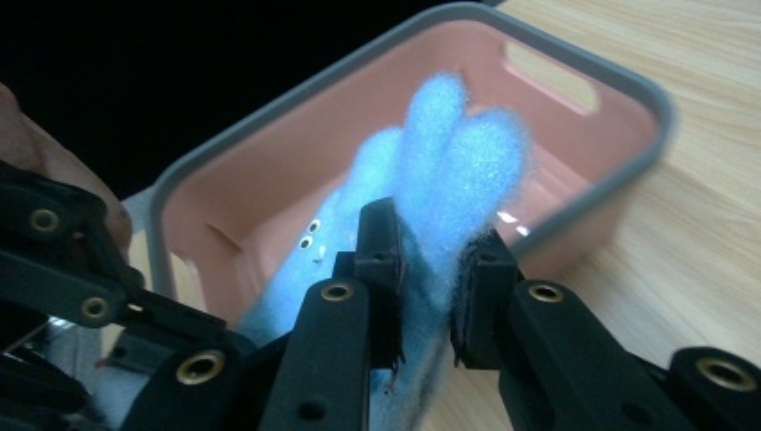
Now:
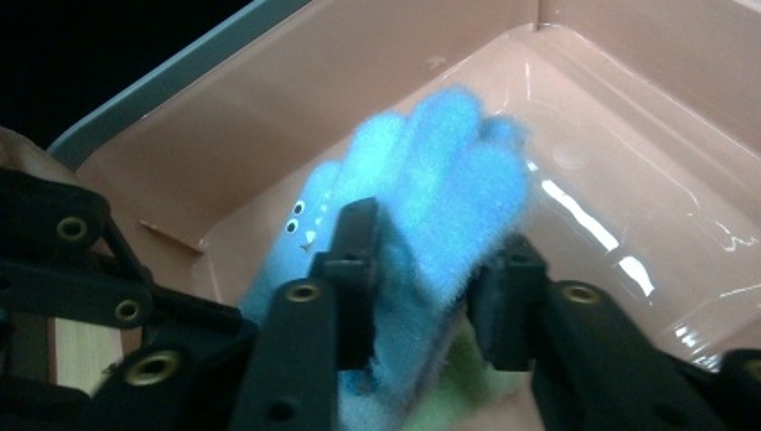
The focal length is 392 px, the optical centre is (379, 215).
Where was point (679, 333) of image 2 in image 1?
hidden
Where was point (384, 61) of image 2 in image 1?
[366, 125]
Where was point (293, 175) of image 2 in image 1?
[306, 197]
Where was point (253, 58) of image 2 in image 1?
[288, 121]
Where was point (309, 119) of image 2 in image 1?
[318, 159]
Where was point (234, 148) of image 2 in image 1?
[271, 176]
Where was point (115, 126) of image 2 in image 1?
[206, 158]
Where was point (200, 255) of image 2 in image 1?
[240, 251]
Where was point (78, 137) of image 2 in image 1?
[185, 163]
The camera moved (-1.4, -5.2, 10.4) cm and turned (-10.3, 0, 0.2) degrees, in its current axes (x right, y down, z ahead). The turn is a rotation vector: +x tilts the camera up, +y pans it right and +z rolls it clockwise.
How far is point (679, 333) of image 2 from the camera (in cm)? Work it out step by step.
Match in image 1: hidden, so can't triangulate
Depth ≈ 13.9 cm
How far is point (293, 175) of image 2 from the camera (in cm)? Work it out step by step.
Match in image 1: (306, 197)
Lens distortion: small
With the camera's turn undone = (306, 197) rotated by (10.3, 0, -0.2) degrees = (304, 125)
Disparity in y = 125 - 175 = -50 px
Pixels from centre = 125 - 215 = -90 px
Depth = (focal length * move down - pixels from centre * move ahead) / disparity = (392 * (-5.2) - (-90) * 10.4) / (-50) = (-2038.4 - (-936)) / (-50) = -1102.4 / (-50) = 22.0 cm
